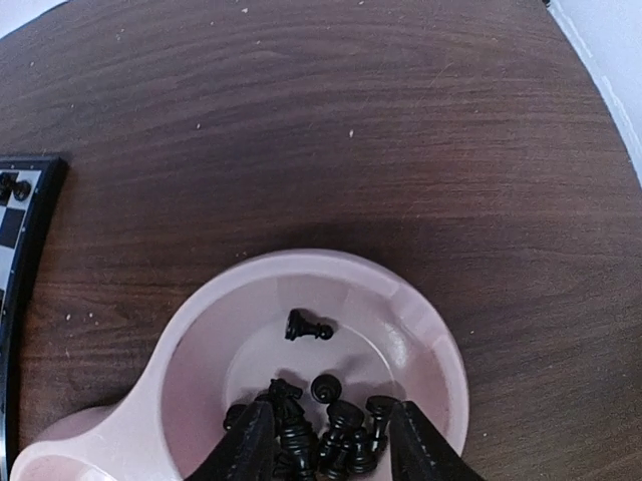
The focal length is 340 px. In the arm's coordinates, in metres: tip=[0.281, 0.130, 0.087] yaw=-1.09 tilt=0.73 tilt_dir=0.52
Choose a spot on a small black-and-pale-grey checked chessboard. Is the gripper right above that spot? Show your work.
Small black-and-pale-grey checked chessboard: pixel (32, 212)
Spot straight below the gripper: (336, 390)
Error right in the picture ≈ -0.221 m
Error up in the picture ≈ 0.103 m
Picture right, in the arm's axes = (cos(yaw), sin(yaw)) = (cos(-1.09), sin(-1.09)) = (0.462, -0.887)
Picture up, in the arm's axes = (-sin(yaw), cos(yaw)) = (0.887, 0.462)
Move = error right × picture right + error up × picture up = -0.221 × (0.462, -0.887) + 0.103 × (0.887, 0.462) = (-0.011, 0.244) m
New position = tip + move = (0.281, 0.130) + (-0.011, 0.244) = (0.270, 0.374) m
Length of the move = √((-0.011)² + 0.244²) = 0.244 m
Lined up (within 0.02 m)? 0.244 ≥ 0.02, so no
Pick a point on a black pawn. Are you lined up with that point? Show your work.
Black pawn: pixel (297, 328)
Spot straight below the gripper: (336, 390)
Error right in the picture ≈ -0.019 m
Error up in the picture ≈ 0.033 m
Picture right, in the arm's axes = (cos(yaw), sin(yaw)) = (cos(-1.09), sin(-1.09)) = (0.462, -0.887)
Picture up, in the arm's axes = (-sin(yaw), cos(yaw)) = (0.887, 0.462)
Move = error right × picture right + error up × picture up = -0.019 × (0.462, -0.887) + 0.033 × (0.887, 0.462) = (0.020, 0.032) m
New position = tip + move = (0.281, 0.130) + (0.020, 0.032) = (0.301, 0.162) m
Length of the move = √(0.020² + 0.032²) = 0.038 m
Lined up (within 0.02 m)? 0.038 ≥ 0.02, so no
